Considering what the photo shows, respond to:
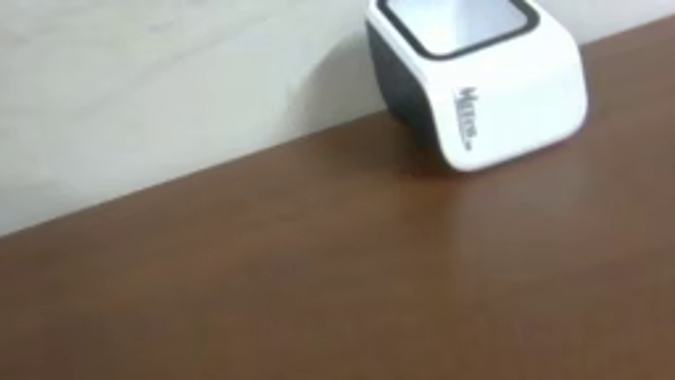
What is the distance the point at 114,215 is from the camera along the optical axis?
1.934 feet

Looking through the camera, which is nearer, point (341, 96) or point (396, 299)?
point (396, 299)

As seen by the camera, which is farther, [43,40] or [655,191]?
[43,40]

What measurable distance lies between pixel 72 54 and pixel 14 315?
19.0cm

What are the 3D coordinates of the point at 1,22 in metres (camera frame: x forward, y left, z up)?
(0.555, 0.224, 0.114)

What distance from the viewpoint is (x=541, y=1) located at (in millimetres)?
665

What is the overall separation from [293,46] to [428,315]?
0.270 metres

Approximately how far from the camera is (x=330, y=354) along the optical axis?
0.402 m

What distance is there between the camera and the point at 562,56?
530 mm

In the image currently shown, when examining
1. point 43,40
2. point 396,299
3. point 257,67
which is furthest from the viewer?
point 257,67

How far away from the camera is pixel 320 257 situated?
19.06 inches

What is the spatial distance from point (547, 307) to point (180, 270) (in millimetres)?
206

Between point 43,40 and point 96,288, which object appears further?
point 43,40

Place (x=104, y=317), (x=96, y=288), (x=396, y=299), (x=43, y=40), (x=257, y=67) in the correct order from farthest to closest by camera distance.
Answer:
(x=257, y=67), (x=43, y=40), (x=96, y=288), (x=104, y=317), (x=396, y=299)

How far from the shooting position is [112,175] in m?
0.618

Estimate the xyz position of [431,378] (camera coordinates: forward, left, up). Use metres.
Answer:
(0.376, -0.038, -0.081)

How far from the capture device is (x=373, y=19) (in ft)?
1.858

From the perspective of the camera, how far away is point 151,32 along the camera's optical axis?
589mm

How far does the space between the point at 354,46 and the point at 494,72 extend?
14.3 centimetres

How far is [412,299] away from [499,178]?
12.4 centimetres

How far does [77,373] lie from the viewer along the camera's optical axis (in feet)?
1.391

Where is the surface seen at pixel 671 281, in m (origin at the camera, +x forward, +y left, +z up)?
(0.409, -0.141, -0.041)

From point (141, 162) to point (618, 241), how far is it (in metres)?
0.329
